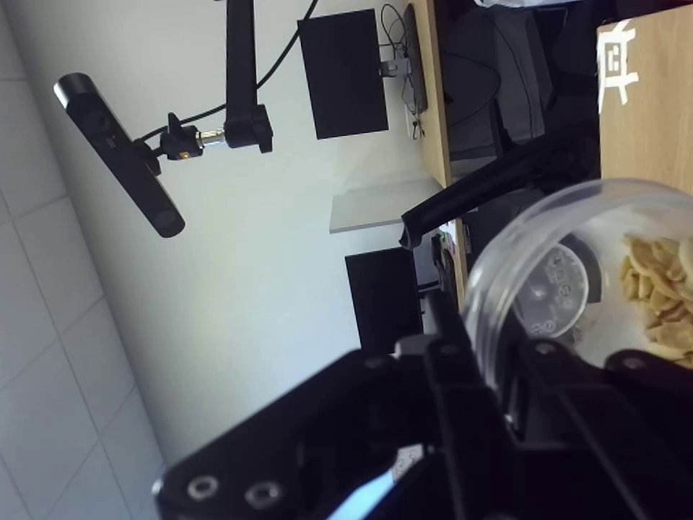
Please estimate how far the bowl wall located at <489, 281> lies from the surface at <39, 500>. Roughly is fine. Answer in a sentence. Between the bowl wall located at <489, 281> and the surface at <39, 500>, the distance is 3.3 m.
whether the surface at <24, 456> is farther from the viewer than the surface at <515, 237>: yes
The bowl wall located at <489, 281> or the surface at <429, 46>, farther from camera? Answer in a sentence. Of the bowl wall located at <489, 281> and the surface at <429, 46>, the one farther from the camera is the surface at <429, 46>.
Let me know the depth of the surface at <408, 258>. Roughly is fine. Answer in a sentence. From where the picture was taken, the surface at <408, 258> is about 3.1 m away.
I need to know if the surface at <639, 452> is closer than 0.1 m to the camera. yes
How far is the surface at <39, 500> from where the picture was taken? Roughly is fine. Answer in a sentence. Looking through the camera, the surface at <39, 500> is about 2.8 m away.
